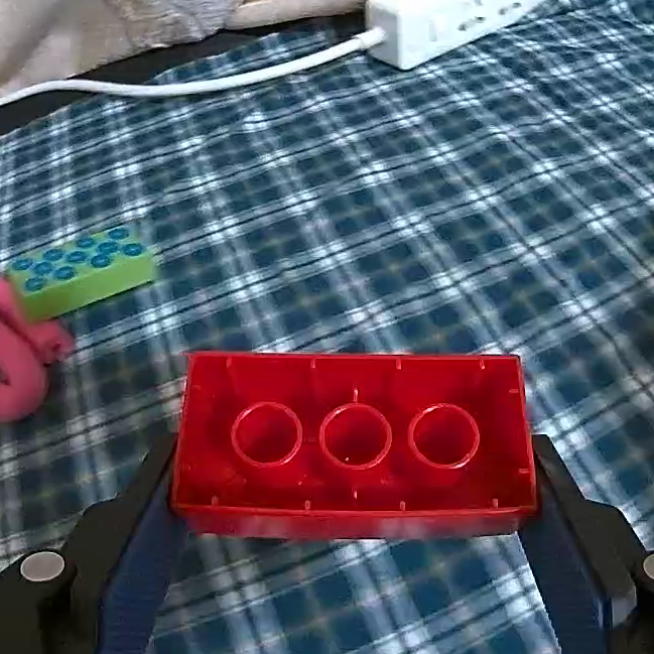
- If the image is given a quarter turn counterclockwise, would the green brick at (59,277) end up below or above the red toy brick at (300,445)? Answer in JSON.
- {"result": "below"}
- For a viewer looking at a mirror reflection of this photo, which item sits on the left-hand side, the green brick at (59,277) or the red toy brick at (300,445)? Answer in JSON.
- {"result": "the red toy brick"}
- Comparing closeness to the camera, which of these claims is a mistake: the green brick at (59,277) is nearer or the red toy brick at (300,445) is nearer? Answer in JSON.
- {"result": "the green brick is nearer"}
